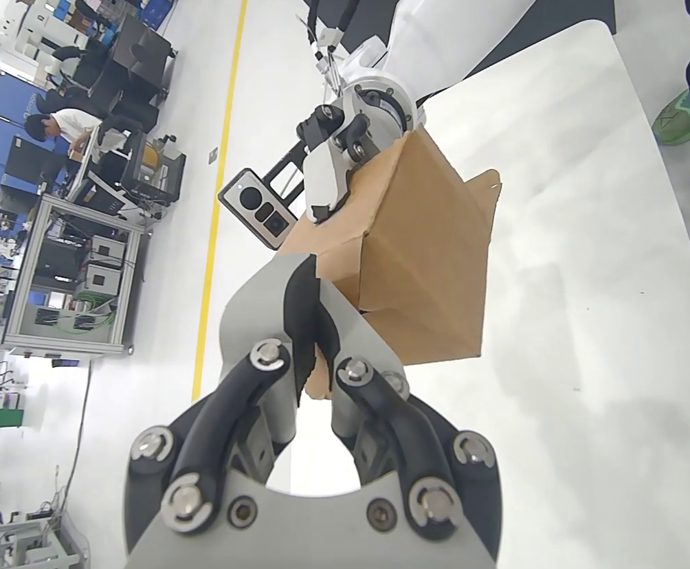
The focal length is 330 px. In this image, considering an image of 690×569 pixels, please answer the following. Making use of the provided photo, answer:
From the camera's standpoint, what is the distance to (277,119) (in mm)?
2090

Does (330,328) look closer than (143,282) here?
Yes

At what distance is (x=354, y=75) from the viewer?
292 mm

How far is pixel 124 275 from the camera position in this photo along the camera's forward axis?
2.673m

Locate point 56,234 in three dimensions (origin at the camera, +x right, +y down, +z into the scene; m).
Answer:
(-3.005, -0.523, 3.059)

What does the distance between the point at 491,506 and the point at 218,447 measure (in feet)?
0.187

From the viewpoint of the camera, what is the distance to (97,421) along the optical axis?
2789 millimetres

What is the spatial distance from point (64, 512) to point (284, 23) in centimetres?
490.7

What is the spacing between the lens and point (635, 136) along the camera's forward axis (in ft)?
1.340

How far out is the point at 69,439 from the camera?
315.6 cm

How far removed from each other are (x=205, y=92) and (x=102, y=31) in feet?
6.459

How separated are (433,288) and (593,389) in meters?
0.361

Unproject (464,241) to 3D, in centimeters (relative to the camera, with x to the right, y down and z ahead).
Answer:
(6.2, -2.2, 17.8)

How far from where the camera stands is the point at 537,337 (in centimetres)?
43.0

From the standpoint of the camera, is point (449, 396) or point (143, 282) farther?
point (143, 282)

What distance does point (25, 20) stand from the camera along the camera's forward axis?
2.767 metres

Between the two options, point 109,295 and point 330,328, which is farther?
point 109,295

